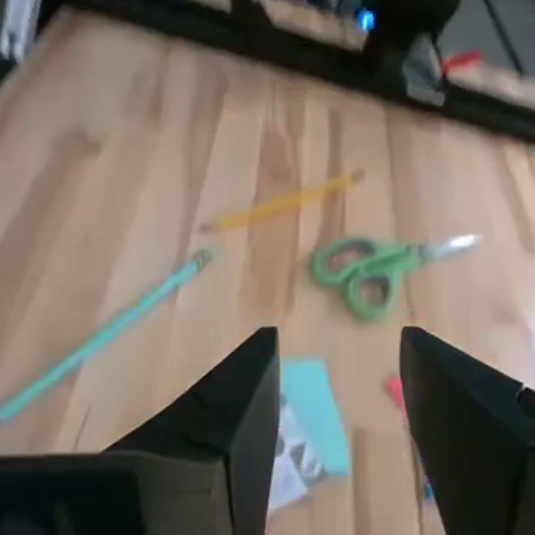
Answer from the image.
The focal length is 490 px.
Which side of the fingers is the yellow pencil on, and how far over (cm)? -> left by 7.6cm
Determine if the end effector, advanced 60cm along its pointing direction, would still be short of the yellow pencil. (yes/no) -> no
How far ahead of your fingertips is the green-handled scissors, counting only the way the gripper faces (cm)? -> 29.1cm
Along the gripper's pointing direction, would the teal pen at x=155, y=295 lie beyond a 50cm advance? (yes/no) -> no
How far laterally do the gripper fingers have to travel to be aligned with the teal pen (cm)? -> left by 11.5cm
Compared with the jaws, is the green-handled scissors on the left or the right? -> right
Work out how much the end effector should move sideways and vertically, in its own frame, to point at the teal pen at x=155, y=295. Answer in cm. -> left by 11.5cm, then down by 8.5cm
